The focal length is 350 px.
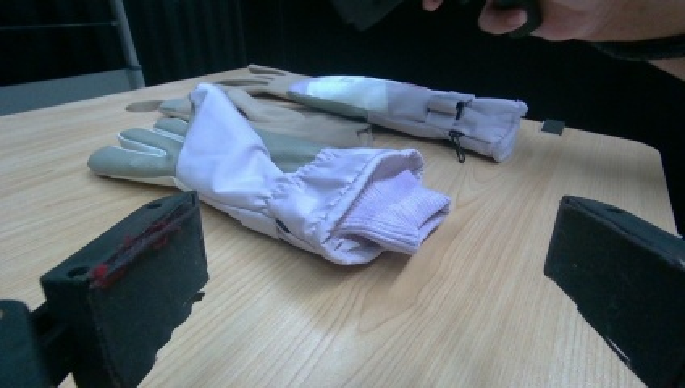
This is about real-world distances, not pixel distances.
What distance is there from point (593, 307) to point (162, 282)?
91 mm

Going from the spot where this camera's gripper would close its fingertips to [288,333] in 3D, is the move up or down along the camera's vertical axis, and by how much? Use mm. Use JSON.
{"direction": "down", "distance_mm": 54}

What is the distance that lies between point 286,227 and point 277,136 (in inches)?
4.98

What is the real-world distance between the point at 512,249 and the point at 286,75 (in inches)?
15.62

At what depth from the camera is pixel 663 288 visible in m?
0.060

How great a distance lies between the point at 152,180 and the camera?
0.249 meters

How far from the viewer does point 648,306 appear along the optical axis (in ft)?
0.207

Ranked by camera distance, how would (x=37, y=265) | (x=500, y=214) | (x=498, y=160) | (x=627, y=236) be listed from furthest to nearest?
(x=498, y=160) → (x=500, y=214) → (x=37, y=265) → (x=627, y=236)

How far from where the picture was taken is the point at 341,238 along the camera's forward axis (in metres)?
0.177

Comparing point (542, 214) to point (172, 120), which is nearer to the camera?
point (542, 214)

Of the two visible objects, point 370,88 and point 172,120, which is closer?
point 172,120

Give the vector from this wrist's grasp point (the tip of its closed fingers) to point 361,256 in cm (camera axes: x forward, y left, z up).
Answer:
(6.9, 0.0, -2.5)

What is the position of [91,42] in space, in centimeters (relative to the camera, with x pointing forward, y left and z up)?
(82.4, 59.6, 35.9)

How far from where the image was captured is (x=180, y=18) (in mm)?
853

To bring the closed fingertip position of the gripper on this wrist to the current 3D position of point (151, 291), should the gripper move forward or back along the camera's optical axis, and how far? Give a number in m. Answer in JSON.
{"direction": "back", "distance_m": 0.046}

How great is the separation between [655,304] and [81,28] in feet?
3.516

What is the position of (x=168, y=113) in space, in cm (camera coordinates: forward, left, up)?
(37.8, 18.8, 8.7)

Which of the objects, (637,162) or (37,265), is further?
(637,162)

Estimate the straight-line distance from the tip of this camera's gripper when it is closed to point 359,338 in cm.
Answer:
6.9

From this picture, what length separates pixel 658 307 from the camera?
0.061 meters

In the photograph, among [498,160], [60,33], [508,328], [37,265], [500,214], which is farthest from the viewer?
[60,33]

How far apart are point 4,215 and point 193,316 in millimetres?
169

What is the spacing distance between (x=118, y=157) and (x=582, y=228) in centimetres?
28.2

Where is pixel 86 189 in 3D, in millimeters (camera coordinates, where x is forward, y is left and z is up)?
(256, 188, 3)

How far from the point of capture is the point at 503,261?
0.655ft

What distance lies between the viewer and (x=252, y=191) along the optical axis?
204mm

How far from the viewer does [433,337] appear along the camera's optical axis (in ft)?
0.510
